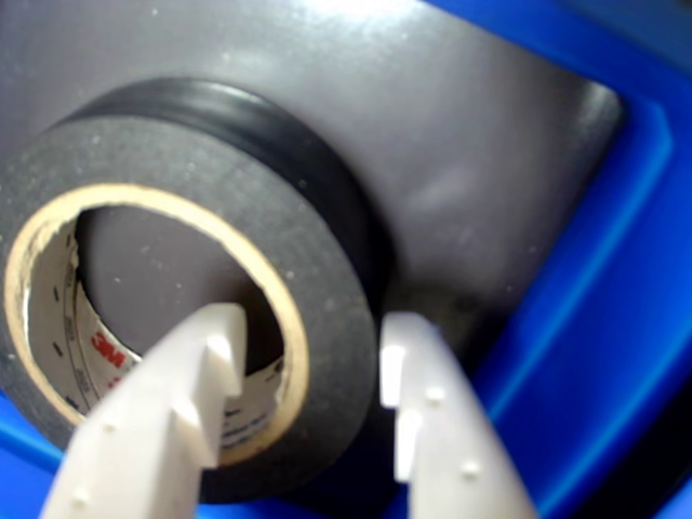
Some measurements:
[request] Measure the straight-line distance from point column 478, row 160 to point column 480, row 177. Measure in meters. Return JSON.
[reply] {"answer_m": 0.007}
[request] Measure the straight-line distance from point column 149, row 76 to point column 477, row 48. Measure in meters. Return JSON.
[reply] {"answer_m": 0.129}
[request] Measure the straight-line distance from point column 436, row 142 to point column 346, row 77. Measure in meters. Return JSON.
[reply] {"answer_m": 0.043}
